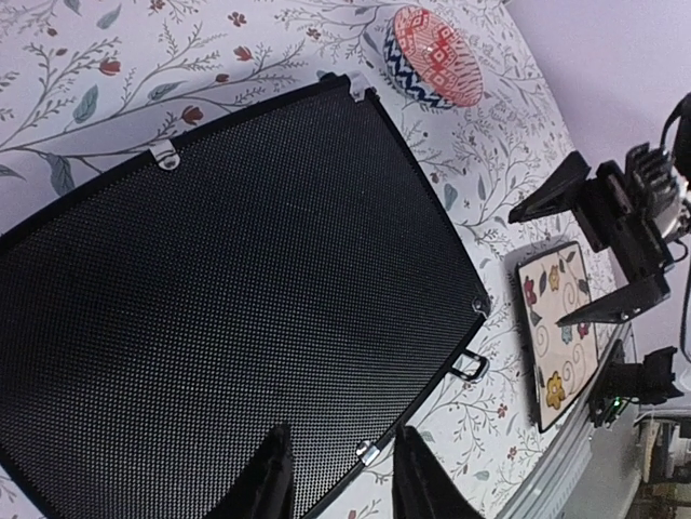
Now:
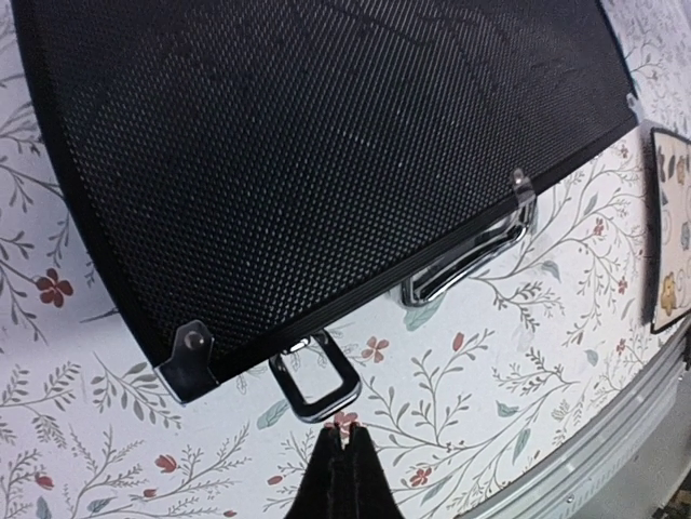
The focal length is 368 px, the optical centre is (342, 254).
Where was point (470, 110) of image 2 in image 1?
[312, 425]
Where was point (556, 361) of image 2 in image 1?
hidden
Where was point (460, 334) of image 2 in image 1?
[352, 511]
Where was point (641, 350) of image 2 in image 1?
[537, 443]
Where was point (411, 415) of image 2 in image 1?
out of view
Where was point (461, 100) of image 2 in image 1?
[304, 421]
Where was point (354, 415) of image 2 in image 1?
out of view
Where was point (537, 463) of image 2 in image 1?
out of view
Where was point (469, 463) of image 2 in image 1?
out of view
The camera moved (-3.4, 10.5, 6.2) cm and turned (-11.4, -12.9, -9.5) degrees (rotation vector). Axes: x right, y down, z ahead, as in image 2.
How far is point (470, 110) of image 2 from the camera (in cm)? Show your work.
Same point in image 1: (312, 425)
Lens distortion: too large to triangulate
Estimated depth ≈ 12.6 cm
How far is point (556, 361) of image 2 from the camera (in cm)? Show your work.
Same point in image 1: hidden, so can't triangulate
Estimated depth ≈ 24.3 cm
